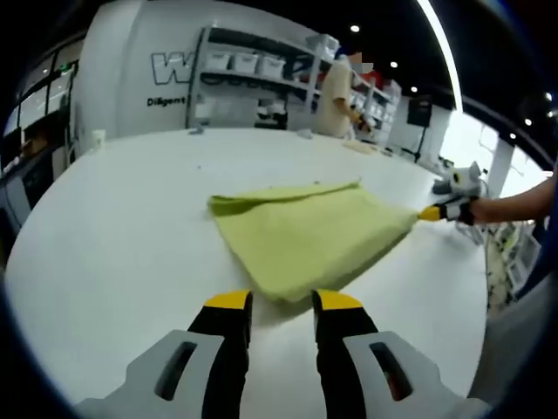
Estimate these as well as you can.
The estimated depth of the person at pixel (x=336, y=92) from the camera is 123.8 centimeters.
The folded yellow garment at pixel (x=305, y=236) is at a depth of 22.3 centimeters.
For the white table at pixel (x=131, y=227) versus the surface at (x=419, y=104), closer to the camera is the white table at pixel (x=131, y=227).
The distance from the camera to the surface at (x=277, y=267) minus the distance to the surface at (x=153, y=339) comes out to 7.7 centimeters.
